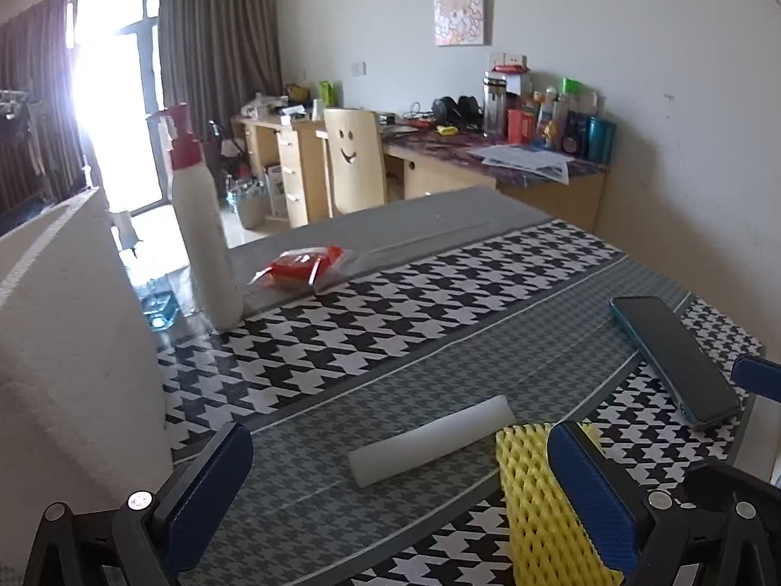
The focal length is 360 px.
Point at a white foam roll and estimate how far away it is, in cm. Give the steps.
Position in the image: (432, 439)
Edge pixels: (425, 424), (438, 459)
Apparent span = √((438 − 425)² + (459 − 424)²) = 37 px
Physical span ≈ 2.2 cm
Depth = focal length × physical span ÷ apparent span = 360 × 2.2 ÷ 37 = 21.4 cm
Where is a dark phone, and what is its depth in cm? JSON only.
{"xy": [673, 360], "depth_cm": 23.8}
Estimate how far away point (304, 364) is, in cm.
26.6
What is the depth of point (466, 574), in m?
0.146
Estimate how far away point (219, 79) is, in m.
2.533
